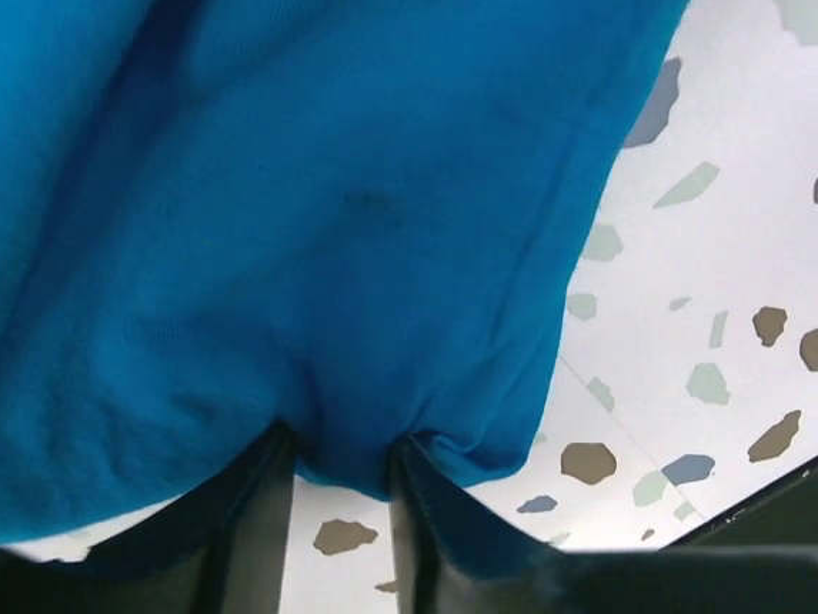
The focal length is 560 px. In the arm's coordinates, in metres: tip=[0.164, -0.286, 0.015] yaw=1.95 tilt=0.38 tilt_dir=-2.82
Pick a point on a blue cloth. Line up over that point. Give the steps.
Blue cloth: at (200, 222)
Where the gripper would land: (339, 436)
Gap right in the picture ≈ -0.027 m
Gap up in the picture ≈ 0.058 m
Picture right, in the arm's axes = (cos(yaw), sin(yaw)) = (cos(1.95), sin(1.95)) = (-0.370, 0.929)
Picture up, in the arm's axes = (-sin(yaw), cos(yaw)) = (-0.929, -0.370)
Move = gap right × picture right + gap up × picture up = -0.027 × (-0.370, 0.929) + 0.058 × (-0.929, -0.370) = (-0.044, -0.047) m
Goal = tip + move = (0.164, -0.286) + (-0.044, -0.047) = (0.120, -0.333) m
Distance to move = √((-0.044)² + (-0.047)²) = 0.064 m
Lined up before moving (within 0.02 m)? 0.064 ≥ 0.02, so no
